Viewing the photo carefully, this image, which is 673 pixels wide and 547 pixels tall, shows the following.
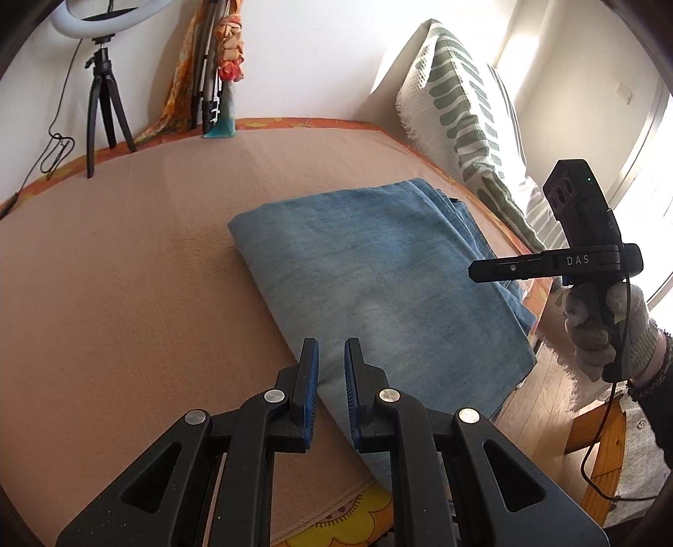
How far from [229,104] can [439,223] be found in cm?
38.6

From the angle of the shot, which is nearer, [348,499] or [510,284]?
[348,499]

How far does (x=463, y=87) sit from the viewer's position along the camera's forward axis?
1.585 feet

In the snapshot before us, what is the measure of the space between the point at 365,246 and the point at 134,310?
203mm

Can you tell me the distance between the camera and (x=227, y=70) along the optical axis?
28.7 cm

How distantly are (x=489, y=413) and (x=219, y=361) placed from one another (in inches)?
7.95

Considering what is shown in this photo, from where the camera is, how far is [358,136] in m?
0.549

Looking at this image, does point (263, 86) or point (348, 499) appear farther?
point (263, 86)

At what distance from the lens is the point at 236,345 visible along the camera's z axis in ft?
0.590

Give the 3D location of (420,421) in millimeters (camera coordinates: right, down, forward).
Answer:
(26, 42, 64)

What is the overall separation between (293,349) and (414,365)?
0.082 metres

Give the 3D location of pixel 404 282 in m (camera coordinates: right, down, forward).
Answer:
(0.058, 0.003, 0.200)

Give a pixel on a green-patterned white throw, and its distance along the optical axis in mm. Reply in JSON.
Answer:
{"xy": [463, 114], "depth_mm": 516}

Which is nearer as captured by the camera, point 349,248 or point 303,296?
point 303,296

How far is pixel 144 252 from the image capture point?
20.4cm

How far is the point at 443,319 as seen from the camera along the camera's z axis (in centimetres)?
18.6

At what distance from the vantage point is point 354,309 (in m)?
0.177

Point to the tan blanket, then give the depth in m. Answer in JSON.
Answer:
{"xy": [126, 274], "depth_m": 0.185}

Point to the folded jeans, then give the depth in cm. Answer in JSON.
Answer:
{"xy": [379, 295], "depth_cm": 18.8}

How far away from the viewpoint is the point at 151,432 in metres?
0.119
